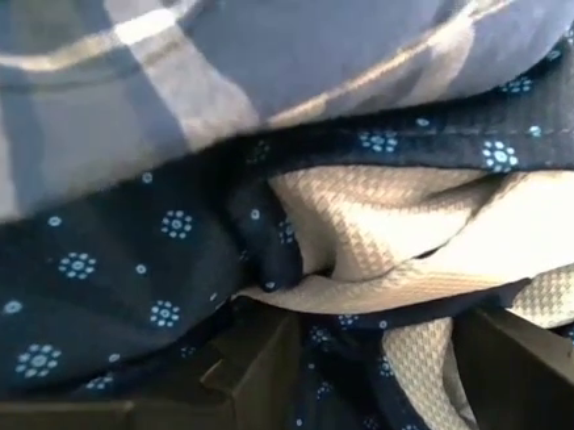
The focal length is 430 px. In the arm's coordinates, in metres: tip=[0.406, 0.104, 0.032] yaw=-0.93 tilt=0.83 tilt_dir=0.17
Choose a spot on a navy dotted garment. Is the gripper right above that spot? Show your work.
Navy dotted garment: at (74, 296)
Where the gripper would land: (377, 311)
Gap right in the picture ≈ -0.067 m
Gap up in the picture ≈ -0.004 m
Picture right, in the arm's axes = (cos(yaw), sin(yaw)) = (cos(-0.93), sin(-0.93)) = (0.598, -0.802)
Picture up, in the arm's axes = (-sin(yaw), cos(yaw)) = (0.802, 0.598)
Move = gap right × picture right + gap up × picture up = -0.067 × (0.598, -0.802) + (-0.004) × (0.802, 0.598) = (-0.043, 0.051) m
Goal = tip + move = (0.406, 0.104) + (-0.043, 0.051) = (0.363, 0.155) m
Distance to move = √((-0.043)² + 0.051²) = 0.067 m
Lined up (within 0.02 m)? 0.067 ≥ 0.02, so no
